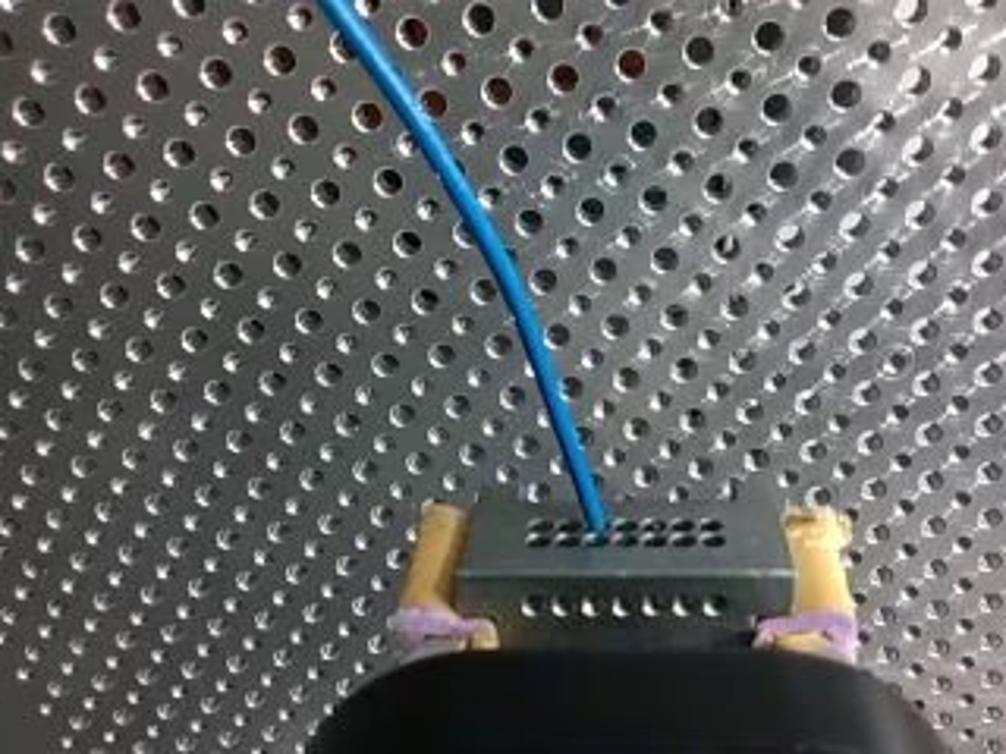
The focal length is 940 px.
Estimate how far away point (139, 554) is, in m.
0.367
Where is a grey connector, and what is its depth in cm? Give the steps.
Location: (624, 557)
Edges: (457, 570), (793, 570)
Size in the image = 793 - 457 = 336 px
Real size ≈ 4.0 cm
Distance from the camera = focal length × real size / size in the image = 940 × 4.0 / 336 = 11.2 cm
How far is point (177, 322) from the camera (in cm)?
31.6
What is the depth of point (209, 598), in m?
0.373
